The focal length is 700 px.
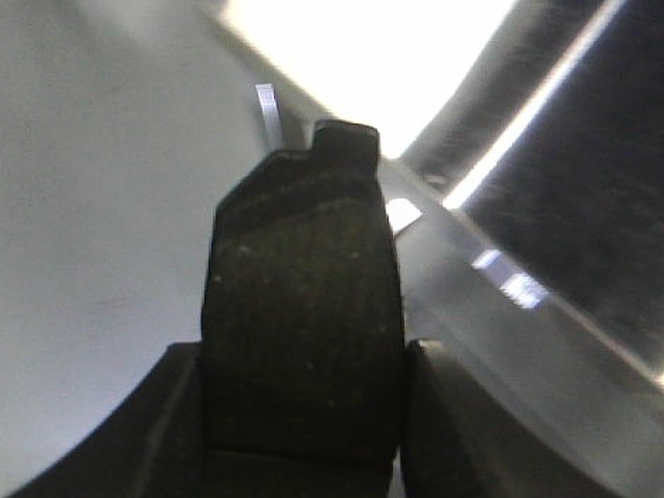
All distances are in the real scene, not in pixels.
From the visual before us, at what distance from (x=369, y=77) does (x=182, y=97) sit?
1077 mm

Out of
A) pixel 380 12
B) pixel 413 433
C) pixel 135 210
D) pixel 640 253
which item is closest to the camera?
pixel 413 433

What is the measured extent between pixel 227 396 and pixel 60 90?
1.52 metres

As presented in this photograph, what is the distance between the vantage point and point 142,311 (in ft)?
4.10

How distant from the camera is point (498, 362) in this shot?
3.871 feet

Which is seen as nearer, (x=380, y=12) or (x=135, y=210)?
(x=380, y=12)

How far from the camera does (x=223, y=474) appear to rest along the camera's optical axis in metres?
0.12

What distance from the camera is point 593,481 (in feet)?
0.28

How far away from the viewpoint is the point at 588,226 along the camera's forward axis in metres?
0.37

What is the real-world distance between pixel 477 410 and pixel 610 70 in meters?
0.39

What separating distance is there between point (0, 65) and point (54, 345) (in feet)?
2.27

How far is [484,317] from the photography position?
3.979 feet

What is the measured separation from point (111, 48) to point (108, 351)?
694 mm

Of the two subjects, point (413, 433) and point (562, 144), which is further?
point (562, 144)

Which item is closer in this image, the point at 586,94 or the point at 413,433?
the point at 413,433

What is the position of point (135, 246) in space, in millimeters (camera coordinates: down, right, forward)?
(-5, -368, 1305)

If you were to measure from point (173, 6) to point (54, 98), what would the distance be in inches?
13.34

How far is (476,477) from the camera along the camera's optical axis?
0.08 m

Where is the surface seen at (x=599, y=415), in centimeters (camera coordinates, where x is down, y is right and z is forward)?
(24.7, 39.7, 108.6)

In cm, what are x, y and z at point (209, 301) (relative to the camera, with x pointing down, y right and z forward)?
(0.9, -2.1, 11.9)

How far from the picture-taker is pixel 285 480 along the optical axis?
0.406ft

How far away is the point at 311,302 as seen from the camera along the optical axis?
0.388 feet

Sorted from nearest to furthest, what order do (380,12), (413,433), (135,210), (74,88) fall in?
1. (413,433)
2. (380,12)
3. (135,210)
4. (74,88)
